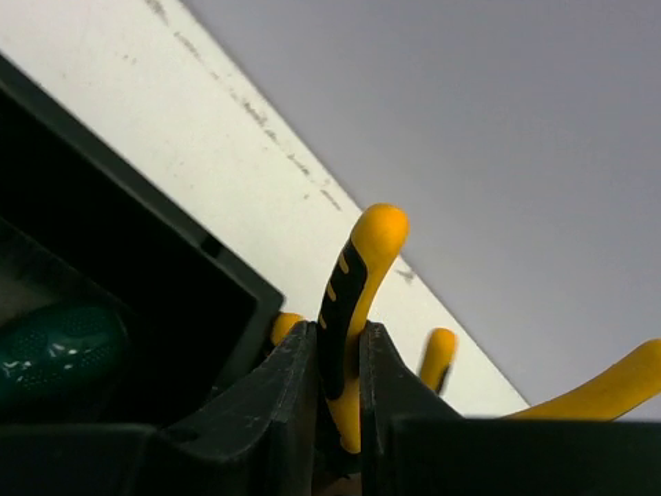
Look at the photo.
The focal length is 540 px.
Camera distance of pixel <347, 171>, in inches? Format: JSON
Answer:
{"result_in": 13.4}
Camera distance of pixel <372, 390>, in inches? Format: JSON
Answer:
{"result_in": 3.7}
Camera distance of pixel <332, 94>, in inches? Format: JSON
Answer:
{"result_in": 11.9}
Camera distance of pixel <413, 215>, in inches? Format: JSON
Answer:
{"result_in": 13.8}
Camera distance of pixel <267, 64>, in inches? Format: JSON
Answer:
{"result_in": 11.9}
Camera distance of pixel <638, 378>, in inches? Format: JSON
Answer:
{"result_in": 6.0}
